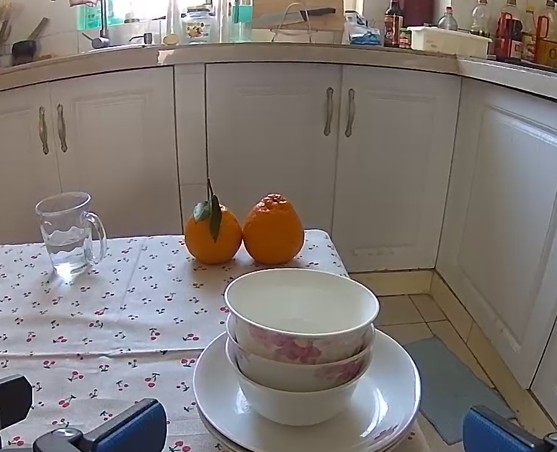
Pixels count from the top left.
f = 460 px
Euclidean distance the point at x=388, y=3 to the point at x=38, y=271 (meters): 1.6
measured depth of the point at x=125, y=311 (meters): 0.5
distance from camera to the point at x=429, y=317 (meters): 1.4
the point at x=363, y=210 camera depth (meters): 1.4
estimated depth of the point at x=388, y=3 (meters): 1.6
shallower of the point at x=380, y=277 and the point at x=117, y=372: point at x=117, y=372
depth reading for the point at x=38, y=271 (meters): 0.6
